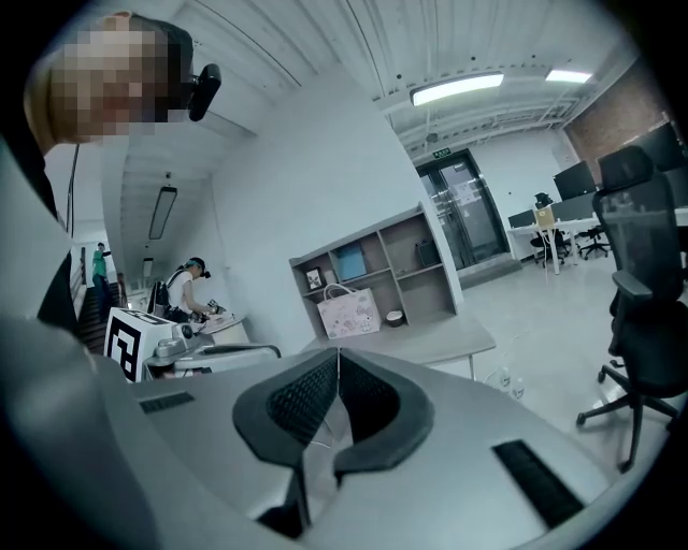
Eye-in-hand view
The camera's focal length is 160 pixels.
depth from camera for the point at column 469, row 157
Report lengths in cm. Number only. 240
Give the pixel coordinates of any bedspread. not in this picture
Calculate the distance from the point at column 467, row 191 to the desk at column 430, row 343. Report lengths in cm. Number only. 346
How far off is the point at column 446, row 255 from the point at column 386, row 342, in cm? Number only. 57
